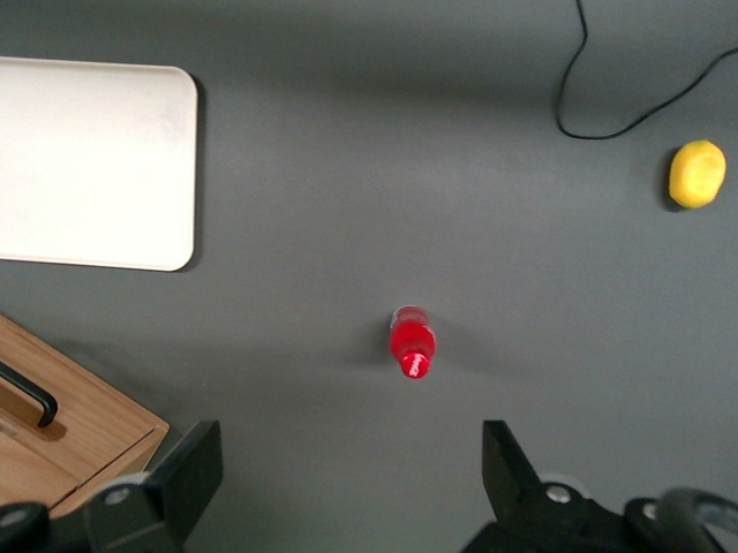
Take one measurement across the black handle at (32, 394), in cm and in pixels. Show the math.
Actual size ≈ 7.5 cm
Edges: (13, 368), (52, 420)
Size in pixels = √((52 − 13)² + (420 − 368)²) = 65 px
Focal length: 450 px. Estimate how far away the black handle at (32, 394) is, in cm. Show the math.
Depth = focal length × actual size / size in pixels = 450 × 7.5 / 65 = 51.9 cm
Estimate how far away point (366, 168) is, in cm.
58.5
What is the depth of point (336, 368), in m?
0.62
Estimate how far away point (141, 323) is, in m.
0.62
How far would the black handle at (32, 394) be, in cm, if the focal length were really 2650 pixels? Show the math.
Depth = focal length × actual size / size in pixels = 2650 × 7.5 / 65 = 305.8 cm
